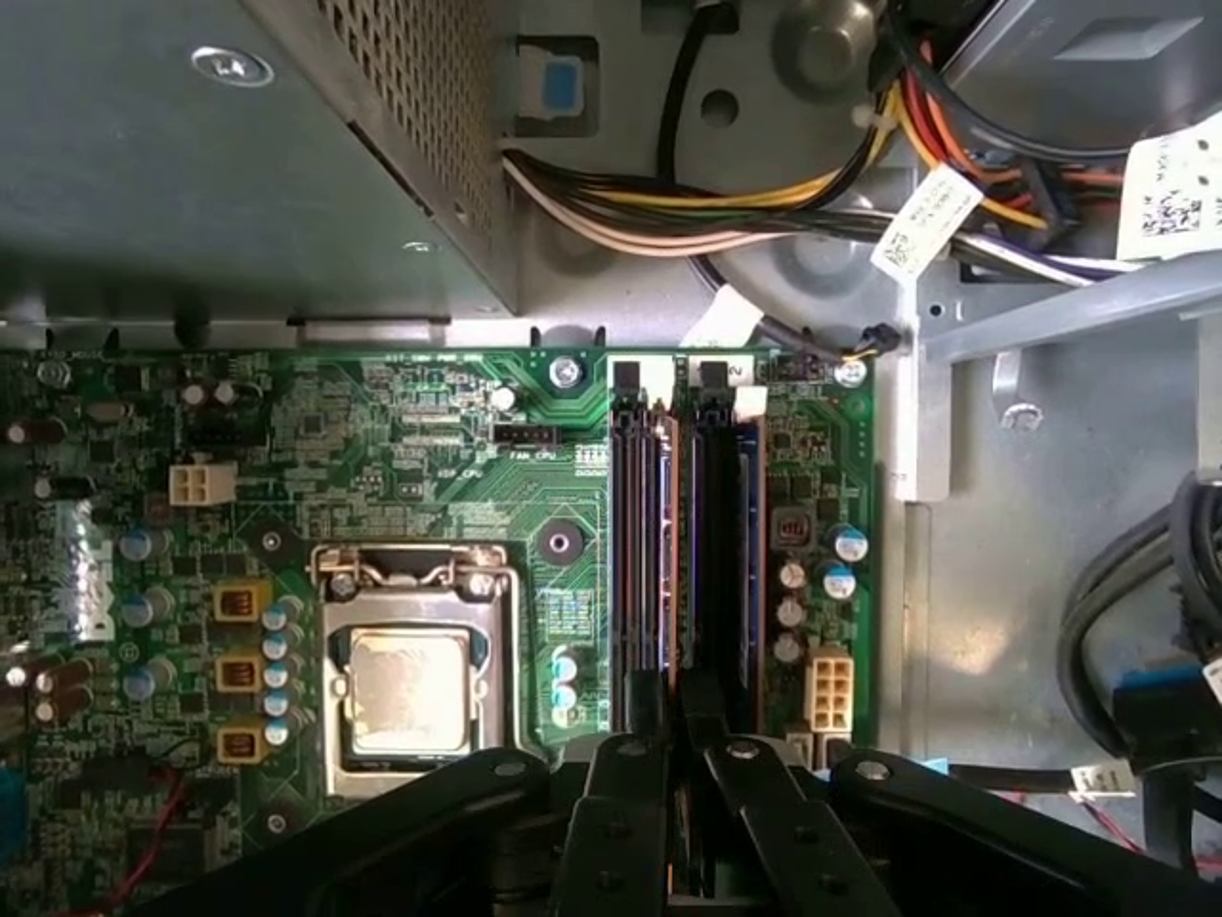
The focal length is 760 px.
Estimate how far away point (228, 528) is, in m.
0.19
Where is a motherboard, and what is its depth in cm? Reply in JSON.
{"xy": [302, 577], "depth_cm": 19.4}
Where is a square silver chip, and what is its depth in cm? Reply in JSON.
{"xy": [409, 673], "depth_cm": 19.1}
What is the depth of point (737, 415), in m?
0.17
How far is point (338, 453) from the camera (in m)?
0.19
